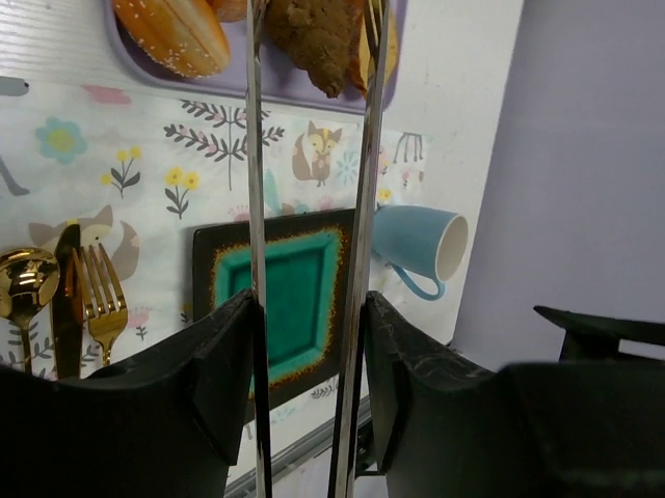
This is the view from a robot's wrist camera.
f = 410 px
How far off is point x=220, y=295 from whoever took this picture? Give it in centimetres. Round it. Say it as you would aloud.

Thirty-five centimetres.

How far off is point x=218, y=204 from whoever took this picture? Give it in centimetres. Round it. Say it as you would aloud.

Thirty-four centimetres.

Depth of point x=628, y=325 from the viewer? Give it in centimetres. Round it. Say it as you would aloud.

Thirty-eight centimetres.

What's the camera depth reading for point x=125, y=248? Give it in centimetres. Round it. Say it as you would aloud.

Twenty-nine centimetres.

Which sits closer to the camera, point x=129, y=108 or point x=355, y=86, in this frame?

Point x=129, y=108.

